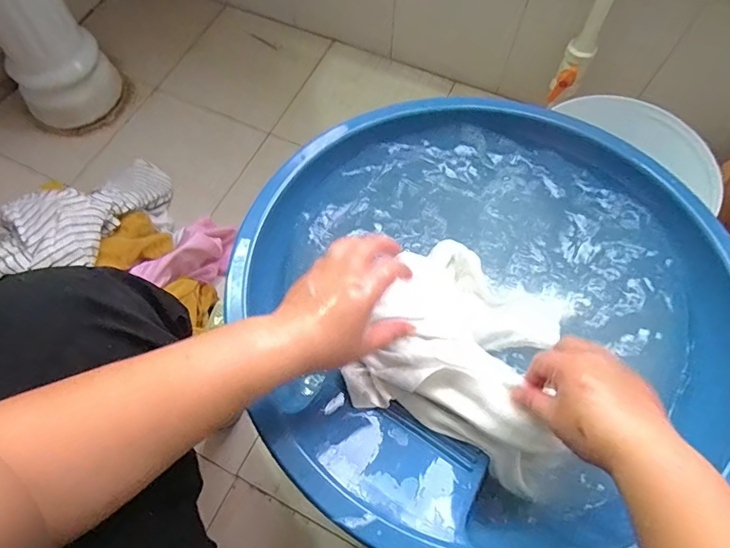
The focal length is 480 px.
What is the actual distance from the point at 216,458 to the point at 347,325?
49.8cm

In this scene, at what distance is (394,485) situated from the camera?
15.32 inches

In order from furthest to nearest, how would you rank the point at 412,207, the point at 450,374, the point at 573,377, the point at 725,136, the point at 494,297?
1. the point at 725,136
2. the point at 412,207
3. the point at 494,297
4. the point at 450,374
5. the point at 573,377

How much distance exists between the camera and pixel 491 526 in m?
0.40

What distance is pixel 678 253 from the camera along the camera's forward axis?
519 millimetres

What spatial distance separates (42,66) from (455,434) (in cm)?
96.8

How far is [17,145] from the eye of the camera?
1012 millimetres

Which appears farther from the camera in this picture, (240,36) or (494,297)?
(240,36)

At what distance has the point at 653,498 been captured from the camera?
28.3cm

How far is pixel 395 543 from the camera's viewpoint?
35.4cm

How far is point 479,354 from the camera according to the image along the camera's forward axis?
0.43 meters

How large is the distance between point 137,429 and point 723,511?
12.88 inches

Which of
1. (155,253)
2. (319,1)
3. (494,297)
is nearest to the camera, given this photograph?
(494,297)

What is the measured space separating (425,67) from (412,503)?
947mm

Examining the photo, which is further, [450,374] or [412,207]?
[412,207]

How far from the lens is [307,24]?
3.700ft

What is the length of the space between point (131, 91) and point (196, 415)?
0.98 meters

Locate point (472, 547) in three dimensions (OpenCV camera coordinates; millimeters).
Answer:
(80, 204, 363)

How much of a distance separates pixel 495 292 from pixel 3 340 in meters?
0.43

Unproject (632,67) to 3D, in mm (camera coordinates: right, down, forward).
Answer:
(478, -370, 887)

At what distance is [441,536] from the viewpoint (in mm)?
365

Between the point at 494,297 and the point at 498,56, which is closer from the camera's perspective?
the point at 494,297

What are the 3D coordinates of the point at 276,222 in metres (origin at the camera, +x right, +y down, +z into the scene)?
(-0.098, -0.057, 0.523)
